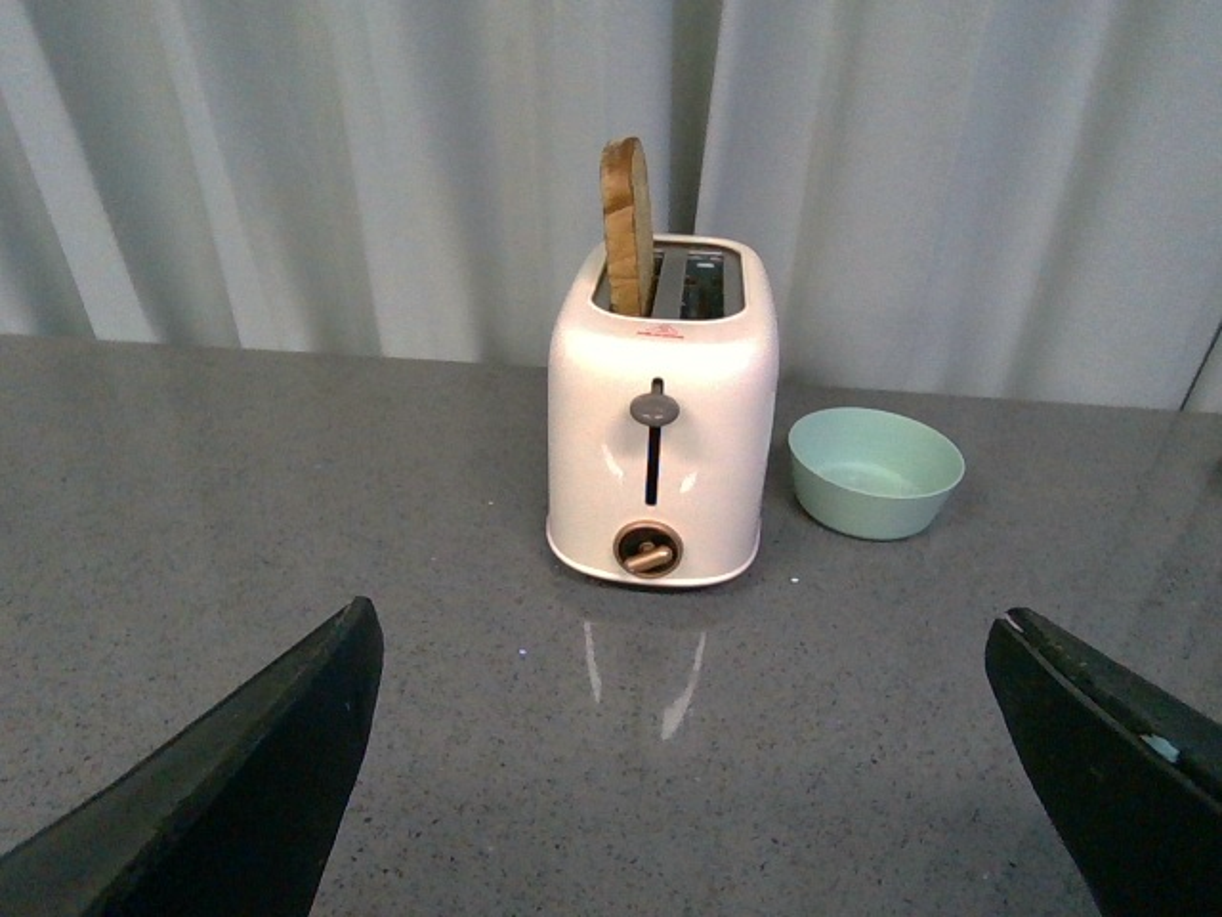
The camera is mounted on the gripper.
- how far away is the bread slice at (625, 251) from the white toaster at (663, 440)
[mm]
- roughly 114 millimetres
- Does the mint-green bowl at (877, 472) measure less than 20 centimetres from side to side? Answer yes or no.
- yes
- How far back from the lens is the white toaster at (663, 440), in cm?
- Approximately 39.3 centimetres.
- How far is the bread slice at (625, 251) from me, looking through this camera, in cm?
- Somewhere near 42.7 centimetres.
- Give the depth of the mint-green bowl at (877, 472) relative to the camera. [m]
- About 0.583 metres.
